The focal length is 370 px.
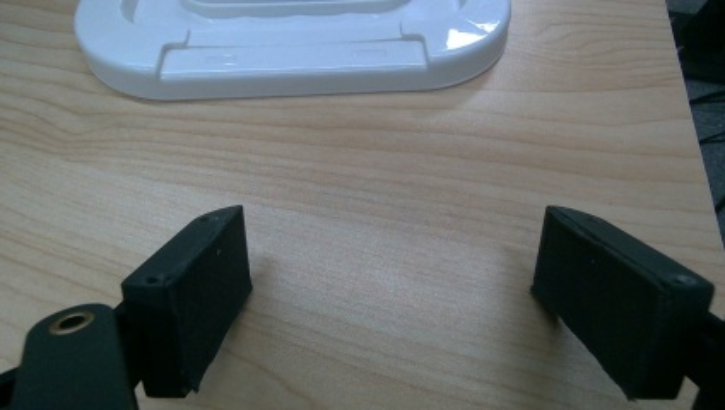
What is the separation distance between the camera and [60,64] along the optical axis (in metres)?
0.144

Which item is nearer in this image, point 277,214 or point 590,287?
point 590,287

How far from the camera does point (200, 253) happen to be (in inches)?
2.51

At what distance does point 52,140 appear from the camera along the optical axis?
12.6cm

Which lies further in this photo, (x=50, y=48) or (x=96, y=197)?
(x=50, y=48)

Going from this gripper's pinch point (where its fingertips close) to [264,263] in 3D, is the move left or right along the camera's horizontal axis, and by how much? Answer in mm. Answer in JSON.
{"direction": "left", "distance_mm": 36}

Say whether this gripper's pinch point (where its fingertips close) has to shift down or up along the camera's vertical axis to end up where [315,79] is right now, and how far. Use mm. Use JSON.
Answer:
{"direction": "up", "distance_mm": 51}

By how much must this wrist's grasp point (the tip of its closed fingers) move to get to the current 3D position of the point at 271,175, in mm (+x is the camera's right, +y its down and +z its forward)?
(-38, -16, 7)

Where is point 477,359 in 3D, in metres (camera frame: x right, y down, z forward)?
(0.029, 0.039, 0.093)

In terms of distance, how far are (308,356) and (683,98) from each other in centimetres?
15.8

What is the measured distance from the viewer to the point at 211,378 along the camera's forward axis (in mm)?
91

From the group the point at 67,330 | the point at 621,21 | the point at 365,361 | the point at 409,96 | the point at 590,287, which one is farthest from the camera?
the point at 621,21

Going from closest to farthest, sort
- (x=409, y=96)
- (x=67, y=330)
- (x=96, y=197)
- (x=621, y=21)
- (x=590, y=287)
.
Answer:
(x=67, y=330) < (x=590, y=287) < (x=96, y=197) < (x=409, y=96) < (x=621, y=21)

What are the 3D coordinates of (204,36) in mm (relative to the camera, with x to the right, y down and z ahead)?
(-58, -62, 136)

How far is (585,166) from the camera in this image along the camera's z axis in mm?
121

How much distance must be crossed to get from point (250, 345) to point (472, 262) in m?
0.064

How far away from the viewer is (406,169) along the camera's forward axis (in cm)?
12.0

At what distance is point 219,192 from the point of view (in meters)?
0.116

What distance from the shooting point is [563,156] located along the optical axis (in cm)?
12.3

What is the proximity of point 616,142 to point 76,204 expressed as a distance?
0.581ft

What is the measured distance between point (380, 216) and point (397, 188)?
0.011m

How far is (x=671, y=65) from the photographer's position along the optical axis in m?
0.144

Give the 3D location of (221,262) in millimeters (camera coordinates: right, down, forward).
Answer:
(-27, 11, 71)

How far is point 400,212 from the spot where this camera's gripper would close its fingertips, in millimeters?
5

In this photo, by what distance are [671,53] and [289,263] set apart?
16.9 cm

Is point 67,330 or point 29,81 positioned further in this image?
point 29,81

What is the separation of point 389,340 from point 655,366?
55 mm
